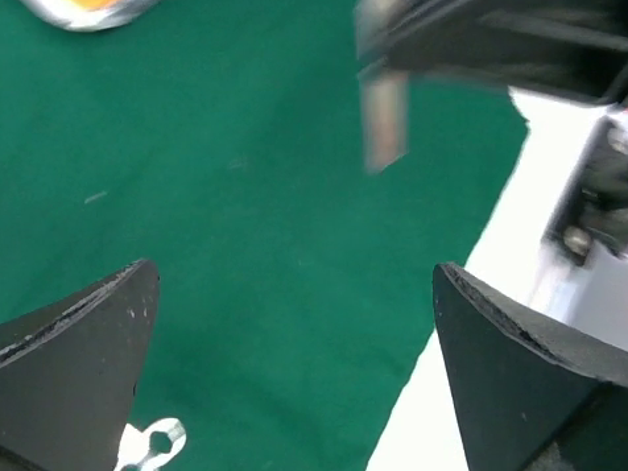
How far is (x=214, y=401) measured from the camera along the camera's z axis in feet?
1.236

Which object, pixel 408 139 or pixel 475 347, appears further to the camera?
pixel 408 139

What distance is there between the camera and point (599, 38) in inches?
6.22

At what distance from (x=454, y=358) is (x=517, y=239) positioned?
0.454 m

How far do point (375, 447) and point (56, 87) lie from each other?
1.206ft

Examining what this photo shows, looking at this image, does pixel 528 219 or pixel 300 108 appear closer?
pixel 300 108

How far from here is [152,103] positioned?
0.371 metres

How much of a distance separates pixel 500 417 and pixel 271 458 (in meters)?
0.332

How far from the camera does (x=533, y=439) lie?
0.083 meters

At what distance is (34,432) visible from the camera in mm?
86

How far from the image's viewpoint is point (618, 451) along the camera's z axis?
60 mm

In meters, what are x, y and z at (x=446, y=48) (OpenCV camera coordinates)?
(0.043, -0.061, 0.165)

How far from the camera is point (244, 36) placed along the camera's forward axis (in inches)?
16.14

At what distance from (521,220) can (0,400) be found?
54.3cm

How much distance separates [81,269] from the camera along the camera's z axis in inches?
13.43

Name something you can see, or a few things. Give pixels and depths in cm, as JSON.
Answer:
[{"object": "small rounded-rectangle steel tray", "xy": [94, 16], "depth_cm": 34.6}]

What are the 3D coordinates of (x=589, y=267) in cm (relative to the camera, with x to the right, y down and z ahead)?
(31.9, 3.6, 59.9)

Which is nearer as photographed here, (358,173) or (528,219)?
(358,173)
